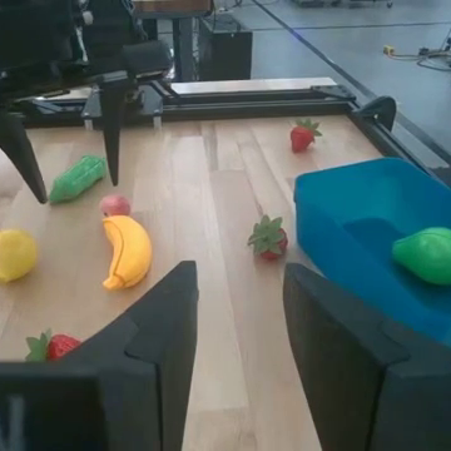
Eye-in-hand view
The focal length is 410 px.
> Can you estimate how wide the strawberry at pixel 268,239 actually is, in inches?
1.3 in, roughly.
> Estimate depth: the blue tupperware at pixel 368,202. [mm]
Close to 430 mm.
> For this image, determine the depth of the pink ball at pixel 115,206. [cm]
Approximately 43.0 cm.
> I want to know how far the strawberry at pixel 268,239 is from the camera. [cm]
About 38.3 cm from the camera.
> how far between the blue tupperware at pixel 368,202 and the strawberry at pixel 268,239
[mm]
Around 129 mm.
